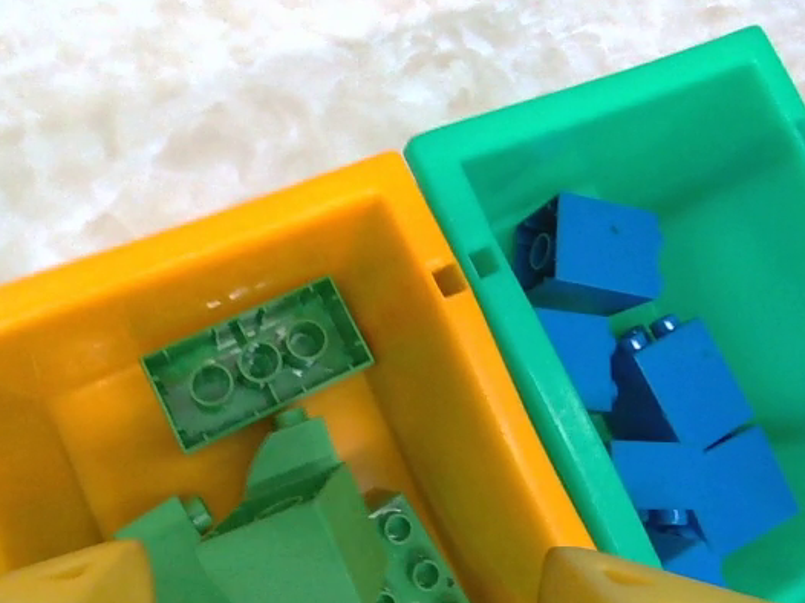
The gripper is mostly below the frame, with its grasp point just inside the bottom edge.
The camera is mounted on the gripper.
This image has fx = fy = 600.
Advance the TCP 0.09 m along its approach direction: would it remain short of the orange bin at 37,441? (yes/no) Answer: no
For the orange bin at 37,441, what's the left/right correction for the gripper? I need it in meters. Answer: 0.083 m left
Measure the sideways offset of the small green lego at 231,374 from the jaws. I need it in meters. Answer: 0.035 m left
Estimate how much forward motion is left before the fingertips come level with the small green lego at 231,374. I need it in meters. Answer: 0.092 m
